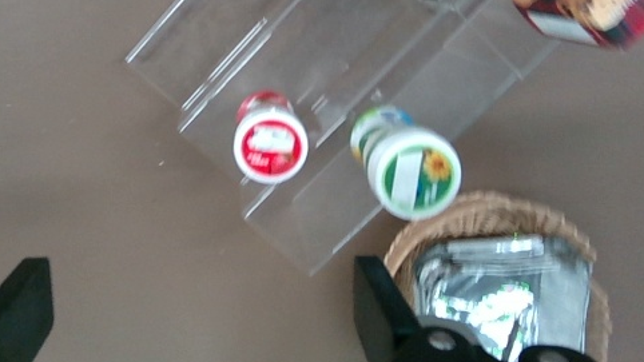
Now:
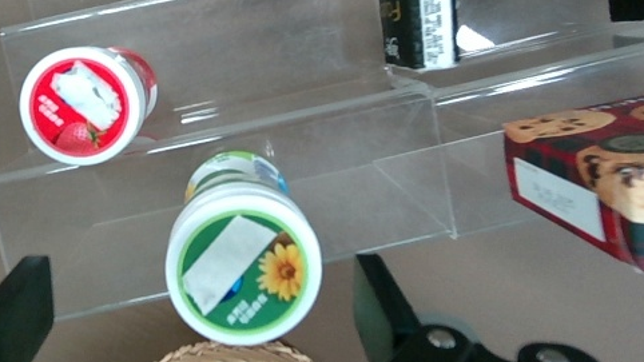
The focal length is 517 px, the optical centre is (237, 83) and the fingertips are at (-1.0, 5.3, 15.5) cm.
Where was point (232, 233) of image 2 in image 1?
[401, 166]
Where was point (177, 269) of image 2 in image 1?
[386, 197]
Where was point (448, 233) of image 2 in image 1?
[517, 78]
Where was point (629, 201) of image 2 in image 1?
[595, 20]
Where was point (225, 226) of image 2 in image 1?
[395, 165]
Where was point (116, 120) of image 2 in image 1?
[295, 142]
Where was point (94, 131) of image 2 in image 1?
[286, 155]
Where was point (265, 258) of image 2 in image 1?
[424, 166]
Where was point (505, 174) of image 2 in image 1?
[529, 24]
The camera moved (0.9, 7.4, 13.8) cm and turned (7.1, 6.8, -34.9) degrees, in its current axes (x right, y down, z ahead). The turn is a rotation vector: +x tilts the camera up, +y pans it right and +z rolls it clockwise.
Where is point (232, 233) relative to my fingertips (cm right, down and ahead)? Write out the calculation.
Same point in image 1: (401, 166)
Lens distortion: small
Corrected for the turn = (401, 166) rotated by (-7.1, -6.8, 34.9) degrees = (248, 290)
Parallax in y = 290 − 233 = 57 px
Pixels from centre = 290 − 83 = 207 px
Depth = (focal length × move down − pixels from centre × move ahead) ÷ parallax = (517 × 7.4 − 207 × 13.8) ÷ 57 = (3825.8 − 2856.6) ÷ 57 = 969.2 ÷ 57 = 17.0 cm
Right of the camera = (x − centre x) × depth ÷ focal length = (232 − 237) × 17.0 ÷ 517 = -0.2 cm
Down from the camera = (y − centre y) × depth ÷ focal length = (233 − 83) × 17.0 ÷ 517 = 4.9 cm
Offset = (right, down, depth) − fingertips = (-0.2, 4.9, 17.0) − (-1.0, 5.3, 15.5) = (0.8, -0.4, 1.5) cm
Would closing now pinch that exact spot? no
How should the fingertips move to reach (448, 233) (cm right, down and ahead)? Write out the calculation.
Same point in image 1: (517, 78)
Lens distortion: small
Corrected for the turn = (517, 78) rotated by (-7.1, -6.8, 34.9) degrees = (387, 277)
Parallax in x = 387 − 448 = -61 px
Pixels from centre = 387 − 237 = 150 px
Depth = (focal length × move right − pixels from centre × move ahead) ÷ parallax = (517 × 0.9 − 150 × 13.8) ÷ (-61) = (465.3 − 2070) ÷ (-61) = -1604.7 ÷ (-61) = 26.3 cm
Right of the camera = (x − centre x) × depth ÷ focal length = (448 − 237) × 26.3 ÷ 517 = 10.7 cm
Down from the camera = (y − centre y) × depth ÷ focal length = (233 − 83) × 26.3 ÷ 517 = 7.6 cm
Offset = (right, down, depth) − fingertips = (10.7, 7.6, 26.3) − (-1.0, 5.3, 15.5) = (11.7, 2.3, 10.8) cm
Would closing now pinch that exact spot? no
